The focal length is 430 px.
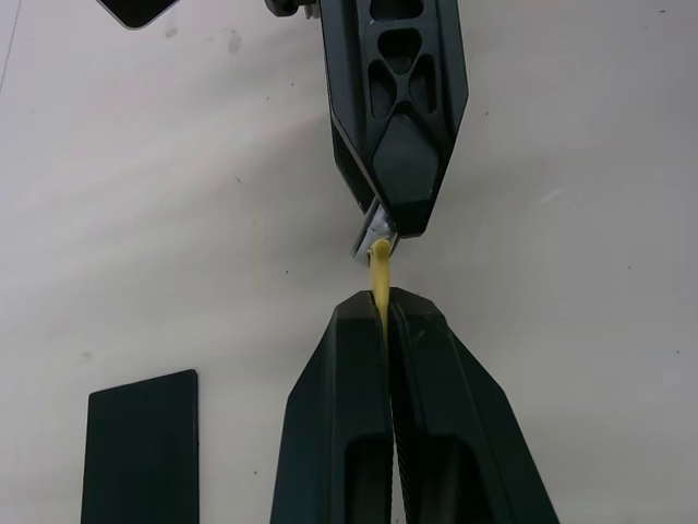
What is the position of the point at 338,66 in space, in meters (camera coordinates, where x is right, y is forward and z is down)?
(-0.002, 0.091, -0.041)

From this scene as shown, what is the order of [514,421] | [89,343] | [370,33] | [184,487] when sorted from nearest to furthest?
[514,421] < [370,33] < [184,487] < [89,343]

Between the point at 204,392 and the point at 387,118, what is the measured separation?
15.6 cm

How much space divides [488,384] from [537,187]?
122 mm

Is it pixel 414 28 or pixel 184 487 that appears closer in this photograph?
pixel 414 28

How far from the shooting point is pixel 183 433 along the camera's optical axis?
7.37 inches

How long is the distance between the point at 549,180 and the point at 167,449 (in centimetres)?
19.6

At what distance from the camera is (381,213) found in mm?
106

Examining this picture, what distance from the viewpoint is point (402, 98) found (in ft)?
0.299

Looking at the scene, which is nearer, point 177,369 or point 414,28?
point 414,28

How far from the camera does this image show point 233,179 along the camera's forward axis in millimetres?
232

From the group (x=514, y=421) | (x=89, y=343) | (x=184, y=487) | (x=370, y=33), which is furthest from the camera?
(x=89, y=343)

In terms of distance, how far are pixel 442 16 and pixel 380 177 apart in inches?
1.42

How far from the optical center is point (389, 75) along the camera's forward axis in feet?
0.299

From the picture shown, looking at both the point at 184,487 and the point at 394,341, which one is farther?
the point at 184,487

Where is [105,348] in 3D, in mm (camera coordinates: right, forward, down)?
(-129, 226, 47)

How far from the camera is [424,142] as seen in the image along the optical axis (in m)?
0.095

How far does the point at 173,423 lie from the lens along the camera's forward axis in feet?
0.627

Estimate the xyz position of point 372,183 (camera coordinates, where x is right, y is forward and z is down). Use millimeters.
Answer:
(5, 95, -17)

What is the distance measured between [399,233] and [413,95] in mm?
30

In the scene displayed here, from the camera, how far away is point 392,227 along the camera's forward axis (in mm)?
103

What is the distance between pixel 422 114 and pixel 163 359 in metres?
0.178

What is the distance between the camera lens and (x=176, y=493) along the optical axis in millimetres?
178
